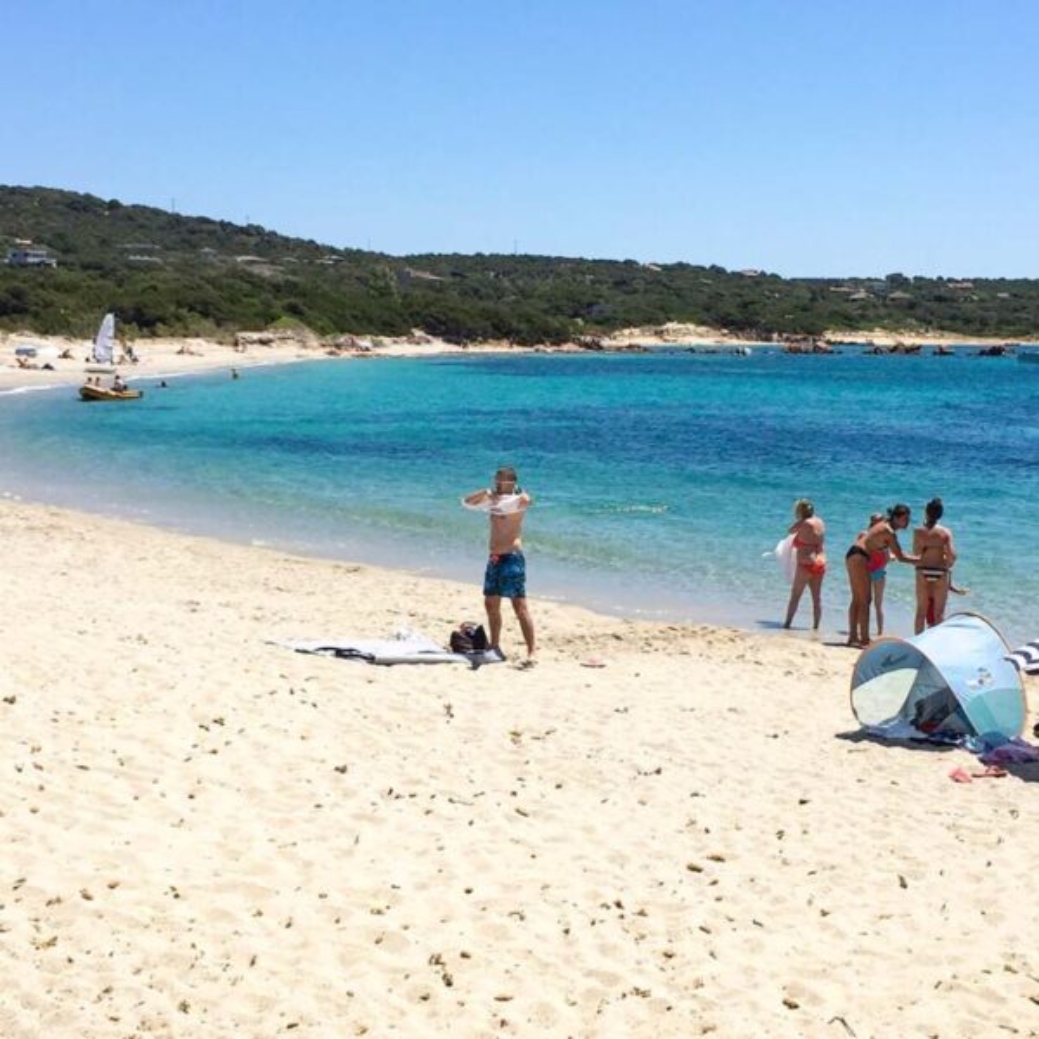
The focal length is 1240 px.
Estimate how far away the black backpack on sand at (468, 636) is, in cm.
1109.4
